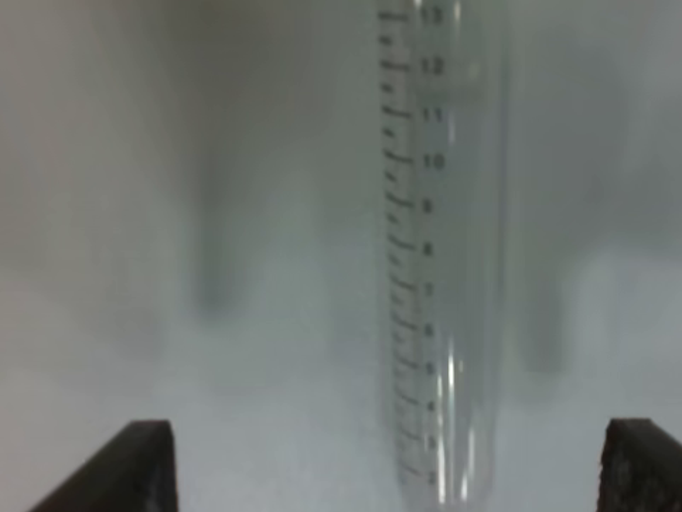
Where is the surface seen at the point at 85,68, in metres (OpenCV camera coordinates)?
(-0.039, -0.028, 0.133)

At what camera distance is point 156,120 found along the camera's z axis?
0.444 ft

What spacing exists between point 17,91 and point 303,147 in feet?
0.145

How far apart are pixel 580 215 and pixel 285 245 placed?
4.9 centimetres

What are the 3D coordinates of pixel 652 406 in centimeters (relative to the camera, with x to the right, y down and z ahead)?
(5.5, 2.7, 15.3)

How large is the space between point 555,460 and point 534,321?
0.028 m

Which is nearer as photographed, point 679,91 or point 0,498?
point 679,91

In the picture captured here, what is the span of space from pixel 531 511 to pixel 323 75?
0.089 m

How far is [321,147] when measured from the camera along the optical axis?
13.7 centimetres

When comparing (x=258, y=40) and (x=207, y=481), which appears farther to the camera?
(x=207, y=481)

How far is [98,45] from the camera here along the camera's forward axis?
0.431ft

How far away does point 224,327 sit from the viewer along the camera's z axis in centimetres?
14.8

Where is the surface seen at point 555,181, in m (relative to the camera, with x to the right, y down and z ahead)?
(0.034, -0.012, 0.138)

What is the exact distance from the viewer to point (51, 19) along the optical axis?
5.12 inches

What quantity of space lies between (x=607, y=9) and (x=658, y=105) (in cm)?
1.7

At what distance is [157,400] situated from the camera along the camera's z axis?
153 millimetres

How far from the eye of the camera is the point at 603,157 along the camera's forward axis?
13.7 centimetres

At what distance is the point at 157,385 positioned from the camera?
0.152 metres

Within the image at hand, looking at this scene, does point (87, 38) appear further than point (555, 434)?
No

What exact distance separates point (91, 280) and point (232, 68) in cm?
4.3

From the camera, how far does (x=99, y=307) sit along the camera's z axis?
14.7 centimetres
